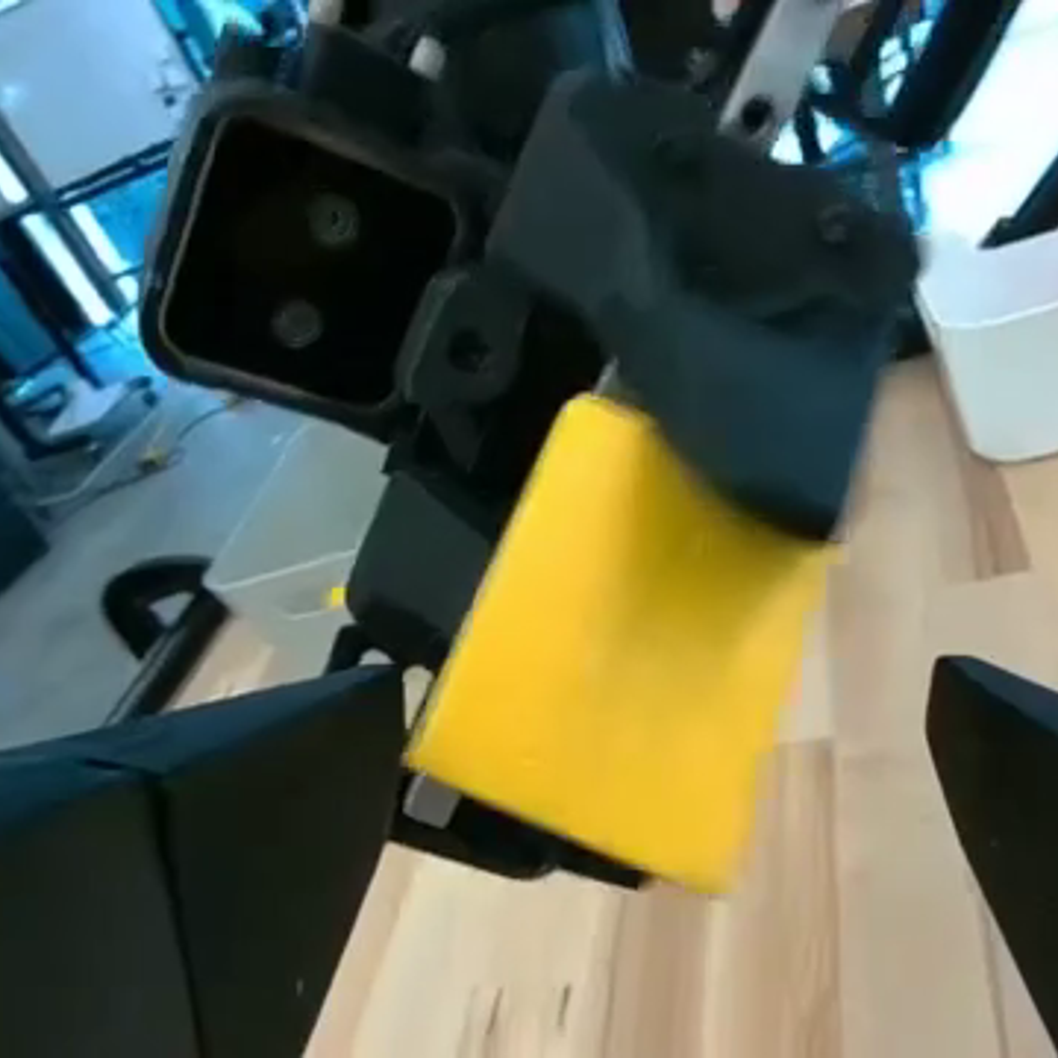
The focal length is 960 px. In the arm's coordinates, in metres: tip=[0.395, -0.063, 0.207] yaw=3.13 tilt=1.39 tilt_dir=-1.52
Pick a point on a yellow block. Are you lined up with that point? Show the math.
Yellow block: at (627, 633)
Going straight down, the gripper lands at: (665, 704)
Offset right in the image ≈ -0.001 m
Offset up in the image ≈ 0.000 m
Image right, in the arm's axes = (cos(yaw), sin(yaw)) = (cos(3.13), sin(3.13)) = (-1.000, 0.012)
Image up, in the arm's axes = (-sin(yaw), cos(yaw)) = (-0.012, -1.000)
Move = offset right × image right + offset up × image up = -0.001 × (-1.000, 0.012) + 0.000 × (-0.012, -1.000) = (0.001, 0.000) m
Goal = tip + move = (0.395, -0.063) + (0.001, 0.000) = (0.396, -0.063) m
Distance to move = √(0.001² + 0.000²) = 0.001 m
Lined up (within 0.02 m)? 0.001 < 0.02, so yes
